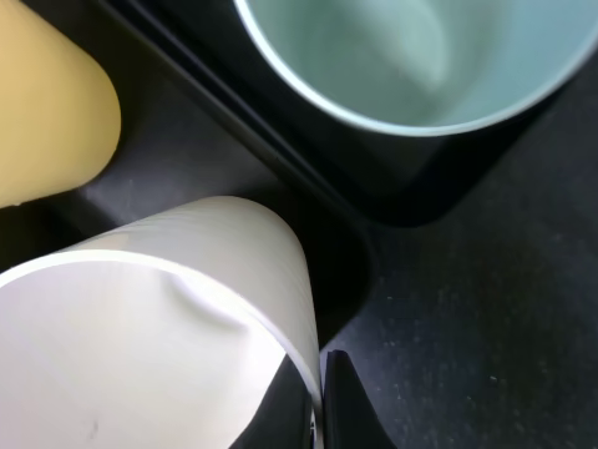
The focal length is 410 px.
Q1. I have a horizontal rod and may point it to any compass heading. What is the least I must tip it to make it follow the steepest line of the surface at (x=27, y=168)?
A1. about 82°

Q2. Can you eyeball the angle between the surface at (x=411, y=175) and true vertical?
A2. about 89°

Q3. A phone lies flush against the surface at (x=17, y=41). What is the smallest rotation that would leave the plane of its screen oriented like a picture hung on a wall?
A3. about 9°

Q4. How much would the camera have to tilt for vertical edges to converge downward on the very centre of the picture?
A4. about 8°

